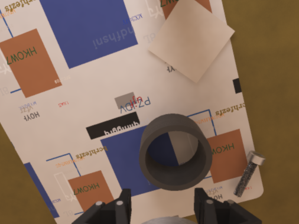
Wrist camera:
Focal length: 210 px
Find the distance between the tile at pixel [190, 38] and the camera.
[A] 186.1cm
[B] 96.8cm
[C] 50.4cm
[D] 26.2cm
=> D
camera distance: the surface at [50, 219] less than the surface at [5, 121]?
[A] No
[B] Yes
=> A
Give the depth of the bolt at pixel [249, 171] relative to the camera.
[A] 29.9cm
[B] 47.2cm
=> A
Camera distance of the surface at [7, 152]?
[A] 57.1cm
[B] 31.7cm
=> B
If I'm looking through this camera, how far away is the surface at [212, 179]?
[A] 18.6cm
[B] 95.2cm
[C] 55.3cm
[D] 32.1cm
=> D
